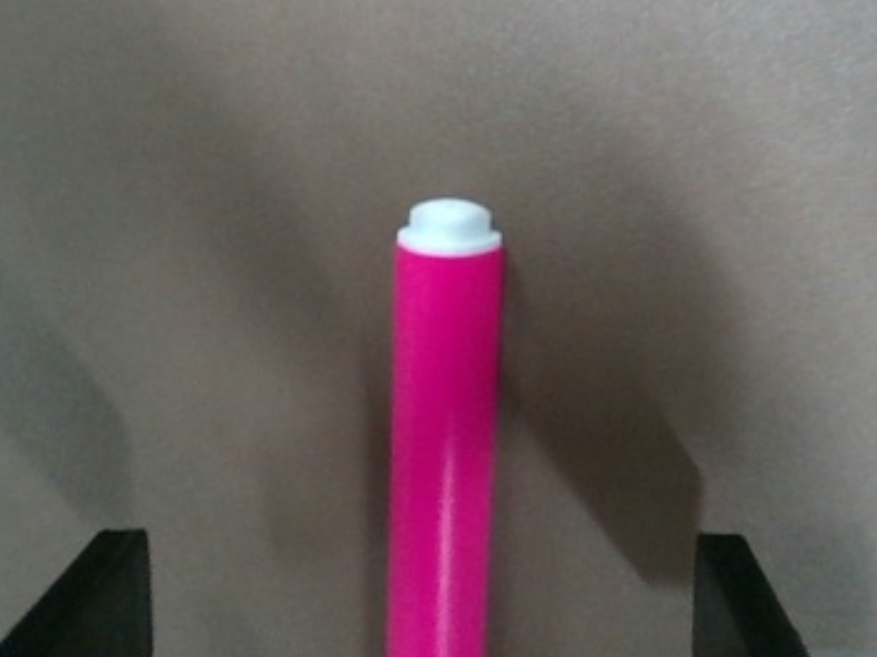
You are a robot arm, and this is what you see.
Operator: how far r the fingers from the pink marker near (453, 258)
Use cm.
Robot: 6.2 cm.
